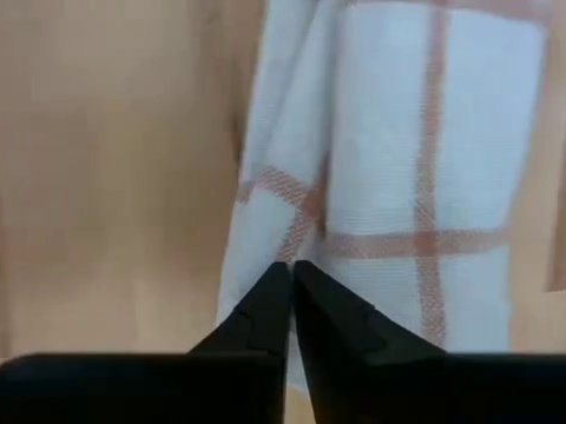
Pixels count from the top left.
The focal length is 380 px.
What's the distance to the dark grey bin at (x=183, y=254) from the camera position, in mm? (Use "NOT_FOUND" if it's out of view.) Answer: NOT_FOUND
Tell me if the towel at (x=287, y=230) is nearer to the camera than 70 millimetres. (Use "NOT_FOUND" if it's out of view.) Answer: no
